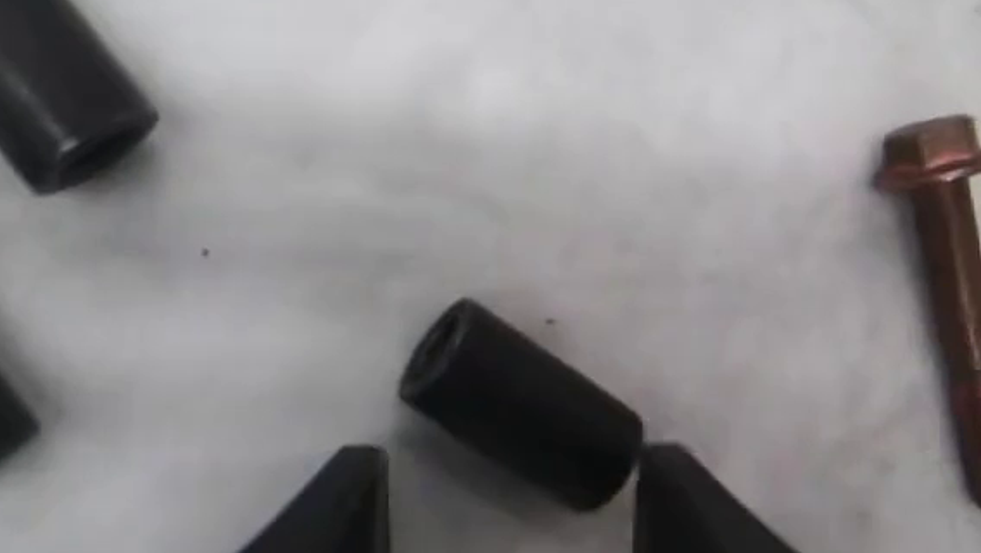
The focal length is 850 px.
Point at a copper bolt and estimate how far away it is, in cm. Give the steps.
Pixel: (959, 315)
Endpoints: (932, 119), (962, 472)
Apparent span = √((962 - 932)² + (472 - 119)²) = 354 px
True span ≈ 6.8 cm
Distance = focal length · true span / apparent span = 850 · 6.8 / 354 = 16.3 cm
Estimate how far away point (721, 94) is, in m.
0.151
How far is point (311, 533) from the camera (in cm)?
9.0
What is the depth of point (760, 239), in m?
0.152
